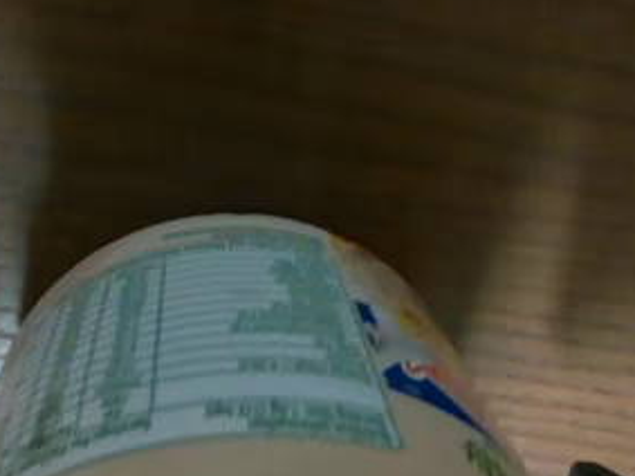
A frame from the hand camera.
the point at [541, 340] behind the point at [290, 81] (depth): 22 millimetres
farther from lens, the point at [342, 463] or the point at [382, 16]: the point at [382, 16]
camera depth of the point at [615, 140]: 106 millimetres
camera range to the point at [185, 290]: 75 millimetres
